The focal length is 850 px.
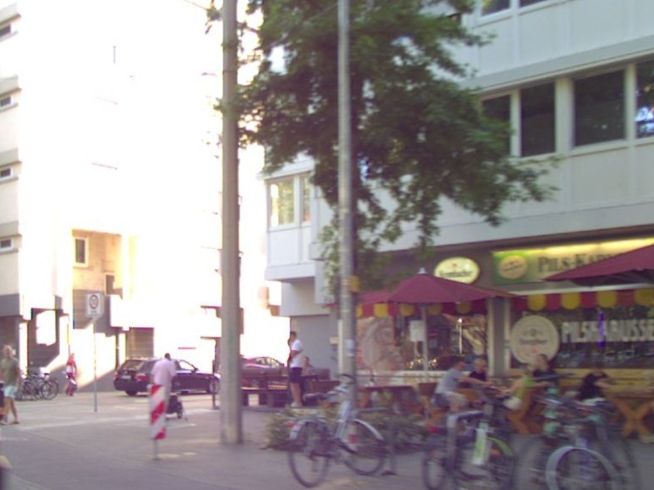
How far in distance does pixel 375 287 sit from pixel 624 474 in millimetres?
5700

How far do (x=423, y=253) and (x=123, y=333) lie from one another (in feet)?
74.2

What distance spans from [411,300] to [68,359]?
62.8ft

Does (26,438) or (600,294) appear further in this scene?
(600,294)

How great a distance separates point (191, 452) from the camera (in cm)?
1223

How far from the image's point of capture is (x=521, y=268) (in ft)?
56.6

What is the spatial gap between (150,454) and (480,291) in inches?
278

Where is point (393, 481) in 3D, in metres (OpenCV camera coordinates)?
(0.75, 2.61, 9.66)

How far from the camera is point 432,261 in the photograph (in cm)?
1837

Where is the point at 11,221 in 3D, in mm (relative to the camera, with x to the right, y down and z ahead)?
(-11883, -911, 31053)

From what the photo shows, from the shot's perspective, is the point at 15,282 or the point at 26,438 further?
the point at 15,282

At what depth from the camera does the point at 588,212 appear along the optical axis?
15625mm

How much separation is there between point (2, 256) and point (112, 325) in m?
5.42

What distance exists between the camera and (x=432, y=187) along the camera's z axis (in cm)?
1480

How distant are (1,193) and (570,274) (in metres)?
22.6

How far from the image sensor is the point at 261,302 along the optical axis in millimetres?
42878

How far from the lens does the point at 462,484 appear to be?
8629 mm

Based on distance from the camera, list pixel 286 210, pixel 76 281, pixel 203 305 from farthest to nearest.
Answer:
pixel 203 305
pixel 76 281
pixel 286 210

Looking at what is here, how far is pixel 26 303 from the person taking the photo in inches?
1208

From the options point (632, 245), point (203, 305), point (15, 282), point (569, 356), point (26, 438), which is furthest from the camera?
point (203, 305)

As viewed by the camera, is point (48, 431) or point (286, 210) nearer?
point (48, 431)

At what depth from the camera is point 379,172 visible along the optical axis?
14.2 meters

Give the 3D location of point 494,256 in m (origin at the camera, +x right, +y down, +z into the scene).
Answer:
(3.23, 0.25, 17.58)
